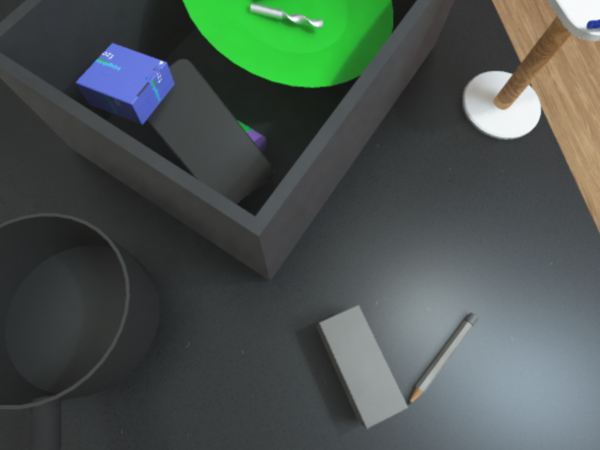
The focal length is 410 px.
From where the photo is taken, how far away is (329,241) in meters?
0.483

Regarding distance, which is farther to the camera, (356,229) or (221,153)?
(356,229)

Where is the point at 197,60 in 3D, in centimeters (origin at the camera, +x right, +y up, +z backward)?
(-13.8, 22.1, -55.9)

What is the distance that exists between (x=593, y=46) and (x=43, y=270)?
2.157 metres

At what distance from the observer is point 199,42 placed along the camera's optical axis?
56.9 centimetres

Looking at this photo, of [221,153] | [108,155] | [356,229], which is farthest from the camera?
[356,229]

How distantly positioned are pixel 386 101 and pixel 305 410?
35.4cm

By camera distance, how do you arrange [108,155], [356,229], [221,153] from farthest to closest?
[356,229] > [221,153] > [108,155]

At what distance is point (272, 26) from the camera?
440 mm

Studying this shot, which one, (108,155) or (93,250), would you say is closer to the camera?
(108,155)

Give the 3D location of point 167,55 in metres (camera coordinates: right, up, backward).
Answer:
(-0.177, 0.227, -0.558)

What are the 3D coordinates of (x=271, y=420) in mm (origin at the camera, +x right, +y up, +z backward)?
(-29, -201, -419)

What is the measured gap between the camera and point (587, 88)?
66.18 inches

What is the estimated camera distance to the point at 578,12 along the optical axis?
317mm

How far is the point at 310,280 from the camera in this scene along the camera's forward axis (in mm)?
467

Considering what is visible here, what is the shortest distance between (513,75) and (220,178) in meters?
0.366

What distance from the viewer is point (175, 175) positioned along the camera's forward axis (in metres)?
0.320

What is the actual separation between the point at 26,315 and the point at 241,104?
0.348 meters

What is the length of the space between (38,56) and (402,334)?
1.519ft

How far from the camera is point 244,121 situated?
530 millimetres

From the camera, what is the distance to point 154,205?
1.620 ft

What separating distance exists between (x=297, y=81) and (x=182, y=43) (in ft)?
0.801
